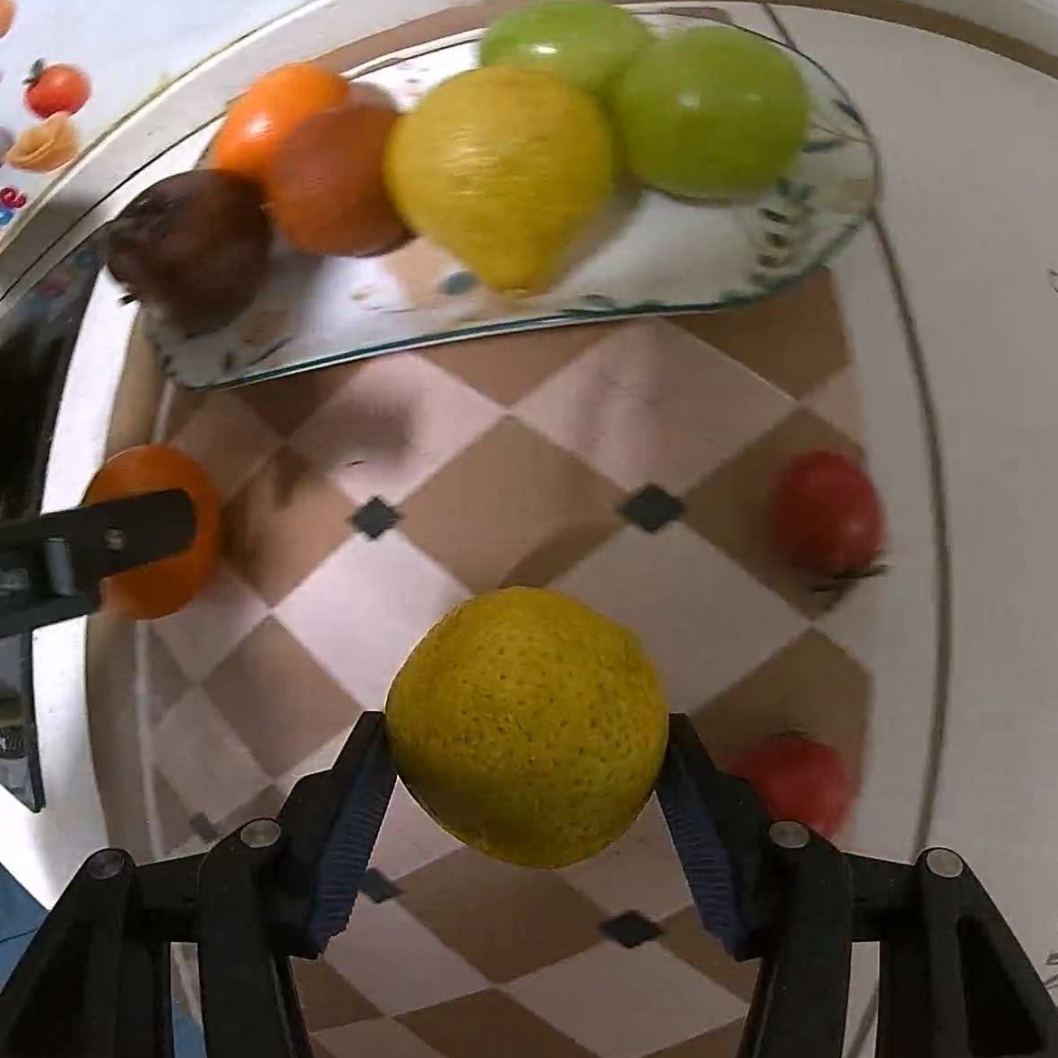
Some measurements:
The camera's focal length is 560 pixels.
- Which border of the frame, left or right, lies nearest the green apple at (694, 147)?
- right
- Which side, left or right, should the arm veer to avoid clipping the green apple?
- left
